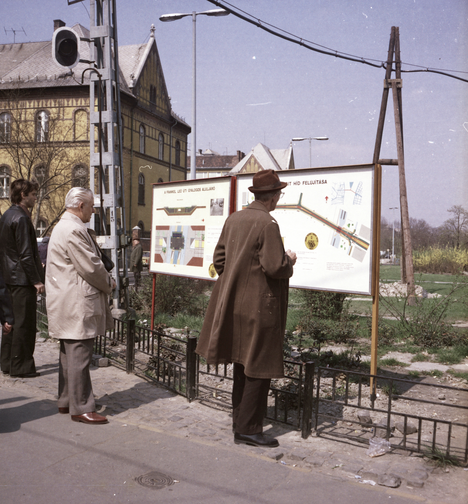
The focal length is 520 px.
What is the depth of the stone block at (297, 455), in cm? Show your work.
Opposite edges: (290, 454), (310, 454)
True span: about 14.3 cm
Apparent span = 310 - 290 = 20 px
Depth = focal length * true span / apparent span = 520 * 14.3 / 20 = 371.8 cm
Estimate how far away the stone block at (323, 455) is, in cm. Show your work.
Opposite edges: (313, 453), (330, 455)
True span: about 12.6 cm
Apparent span = sqrt((330 - 313)^2 + (455 - 453)^2) = 17 px
Depth = focal length * true span / apparent span = 520 * 12.6 / 17 = 385.4 cm
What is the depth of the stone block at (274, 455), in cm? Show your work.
Opposite edges: (265, 451), (282, 457)
True span: about 12.7 cm
Apparent span = sqrt((282 - 265)^2 + (457 - 451)^2) = 18 px
Depth = focal length * true span / apparent span = 520 * 12.7 / 18 = 366.9 cm
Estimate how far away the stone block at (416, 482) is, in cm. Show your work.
Opposite edges: (407, 480), (424, 483)
True span: about 11.0 cm
Apparent span = sqrt((424 - 407)^2 + (483 - 480)^2) = 17 px
Depth = focal length * true span / apparent span = 520 * 11.0 / 17 = 336.5 cm
